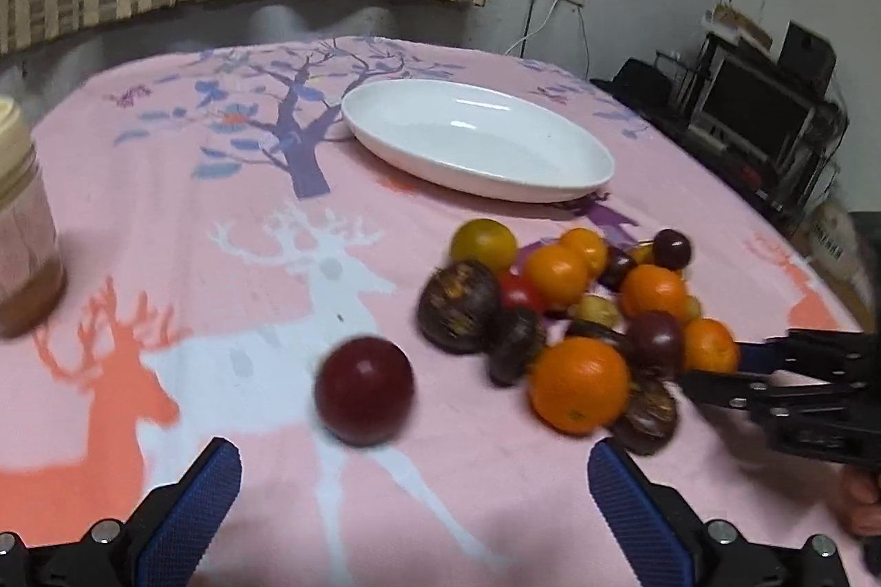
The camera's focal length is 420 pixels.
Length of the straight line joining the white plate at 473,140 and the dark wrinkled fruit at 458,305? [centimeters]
25.8 centimeters

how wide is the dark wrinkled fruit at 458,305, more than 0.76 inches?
Yes

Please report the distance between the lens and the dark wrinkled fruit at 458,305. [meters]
0.195 meters

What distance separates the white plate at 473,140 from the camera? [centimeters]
38.5 centimeters

